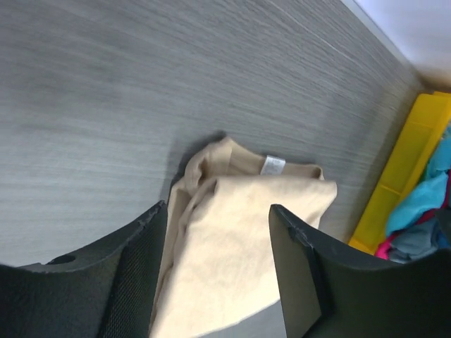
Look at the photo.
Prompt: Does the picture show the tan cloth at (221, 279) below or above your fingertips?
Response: below

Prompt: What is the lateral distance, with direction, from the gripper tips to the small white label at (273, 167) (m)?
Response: right: 0.058 m

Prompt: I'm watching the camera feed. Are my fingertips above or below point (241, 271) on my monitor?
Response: above

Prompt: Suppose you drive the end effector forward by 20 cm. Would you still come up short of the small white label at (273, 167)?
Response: no

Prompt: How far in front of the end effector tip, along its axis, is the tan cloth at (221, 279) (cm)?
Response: 1.7 cm

